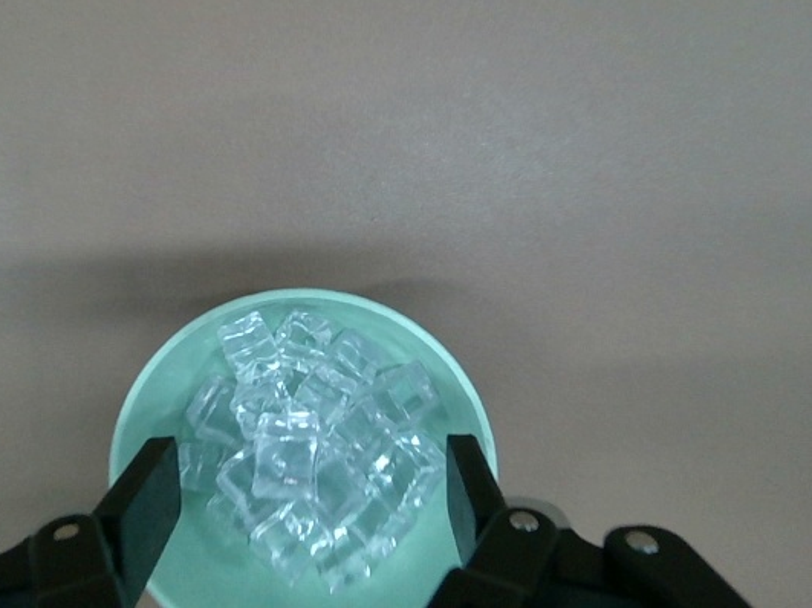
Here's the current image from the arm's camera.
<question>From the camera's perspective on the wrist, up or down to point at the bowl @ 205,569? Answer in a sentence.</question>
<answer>Go down.</answer>
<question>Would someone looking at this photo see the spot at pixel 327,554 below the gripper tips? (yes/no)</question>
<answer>Yes.</answer>
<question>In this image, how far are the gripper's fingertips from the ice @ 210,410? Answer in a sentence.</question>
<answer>The gap is 8 centimeters.</answer>
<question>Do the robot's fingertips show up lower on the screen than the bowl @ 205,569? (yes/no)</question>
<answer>No.</answer>
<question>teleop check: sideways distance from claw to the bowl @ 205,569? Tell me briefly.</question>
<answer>Just about 4 centimeters left.</answer>
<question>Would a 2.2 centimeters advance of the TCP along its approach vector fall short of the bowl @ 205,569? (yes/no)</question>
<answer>yes</answer>
